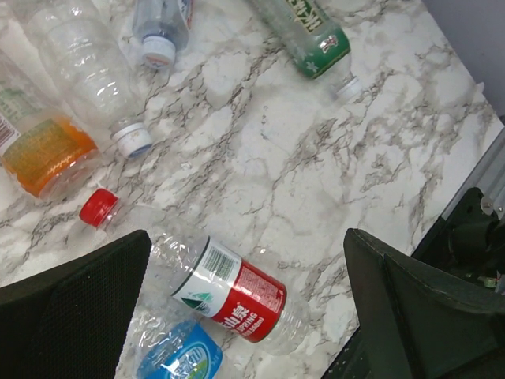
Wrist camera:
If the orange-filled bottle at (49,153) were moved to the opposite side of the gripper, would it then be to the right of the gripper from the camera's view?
yes
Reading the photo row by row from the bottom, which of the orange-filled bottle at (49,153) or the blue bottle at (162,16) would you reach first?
the orange-filled bottle
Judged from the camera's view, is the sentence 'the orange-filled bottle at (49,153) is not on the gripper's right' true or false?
true
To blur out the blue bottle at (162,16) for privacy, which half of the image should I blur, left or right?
left
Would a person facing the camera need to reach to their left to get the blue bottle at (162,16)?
no
